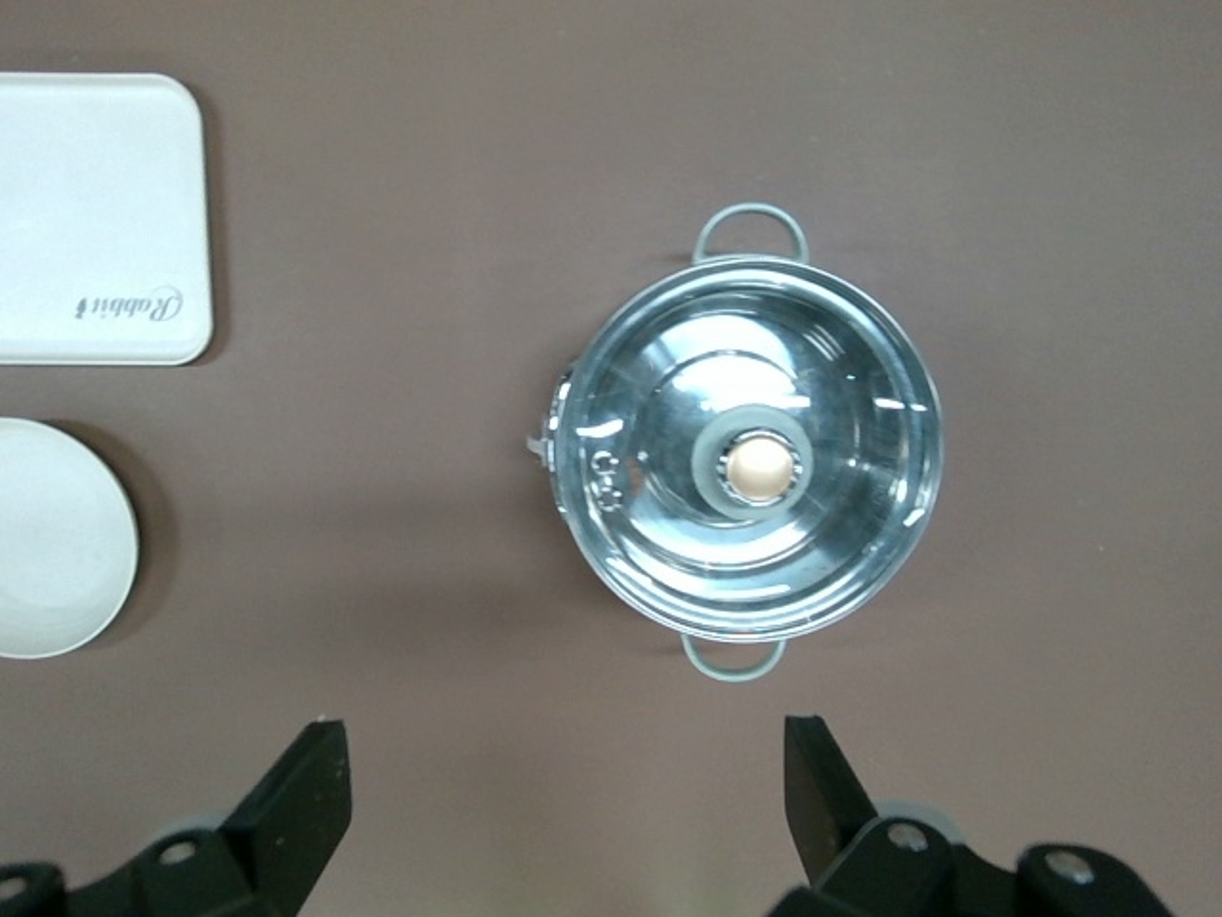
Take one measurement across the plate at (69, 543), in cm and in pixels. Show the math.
Physical size ≈ 17.8 cm
Edge pixels: (69, 436), (69, 650)
Apparent size = 650 - 436 = 214 px
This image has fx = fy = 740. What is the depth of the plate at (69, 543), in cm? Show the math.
Distance from the camera = focal length · physical size / apparent size = 740 · 17.8 / 214 = 61.6 cm
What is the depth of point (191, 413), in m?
0.60
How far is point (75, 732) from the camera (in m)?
0.64
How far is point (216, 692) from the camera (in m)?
0.63
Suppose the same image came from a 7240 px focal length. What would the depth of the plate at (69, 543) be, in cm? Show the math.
Distance from the camera = focal length · physical size / apparent size = 7240 · 17.8 / 214 = 602.2 cm
